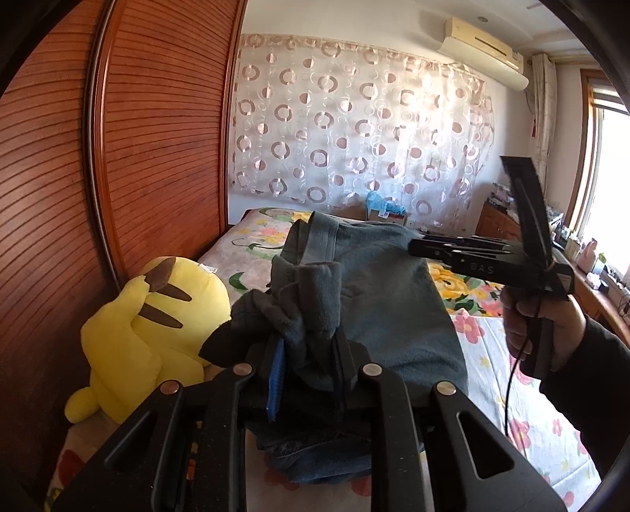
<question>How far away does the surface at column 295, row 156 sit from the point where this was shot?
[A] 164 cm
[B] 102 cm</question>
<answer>[A] 164 cm</answer>
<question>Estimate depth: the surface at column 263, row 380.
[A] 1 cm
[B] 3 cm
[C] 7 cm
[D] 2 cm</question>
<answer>[C] 7 cm</answer>
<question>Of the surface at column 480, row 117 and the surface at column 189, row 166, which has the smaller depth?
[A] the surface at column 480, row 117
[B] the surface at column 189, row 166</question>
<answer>[B] the surface at column 189, row 166</answer>
